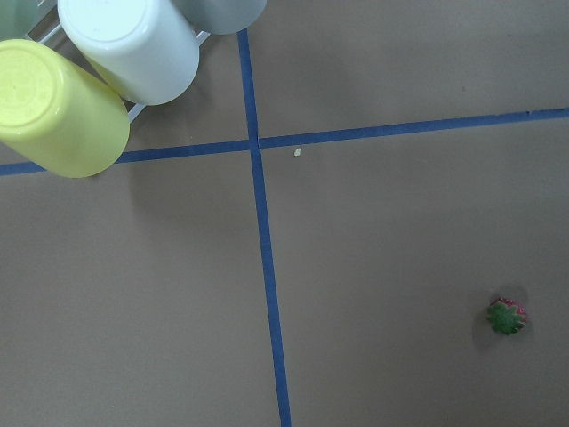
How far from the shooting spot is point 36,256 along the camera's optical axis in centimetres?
37.1

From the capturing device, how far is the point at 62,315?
0.370m

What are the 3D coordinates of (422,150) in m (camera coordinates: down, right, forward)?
(-0.062, 0.131, 0.392)

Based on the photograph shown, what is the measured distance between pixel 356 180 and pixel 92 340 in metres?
0.280

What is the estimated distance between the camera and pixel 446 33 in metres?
0.399

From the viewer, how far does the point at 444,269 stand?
387 millimetres

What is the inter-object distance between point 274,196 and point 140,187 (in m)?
0.122

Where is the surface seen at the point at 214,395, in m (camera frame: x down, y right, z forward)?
(0.162, -0.063, 0.372)

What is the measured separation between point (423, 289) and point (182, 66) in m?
0.281

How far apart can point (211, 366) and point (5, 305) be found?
7.53 inches

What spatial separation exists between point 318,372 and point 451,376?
12.3cm

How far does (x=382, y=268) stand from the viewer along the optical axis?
384mm

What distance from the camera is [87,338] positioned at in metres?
0.370

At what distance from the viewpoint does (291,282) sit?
14.97 inches

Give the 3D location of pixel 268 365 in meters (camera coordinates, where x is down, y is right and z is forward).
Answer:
(0.135, -0.014, 0.375)

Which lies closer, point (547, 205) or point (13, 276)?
point (13, 276)

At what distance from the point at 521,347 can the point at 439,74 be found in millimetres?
269

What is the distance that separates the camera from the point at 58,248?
372 mm

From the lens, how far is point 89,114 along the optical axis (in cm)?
25.1
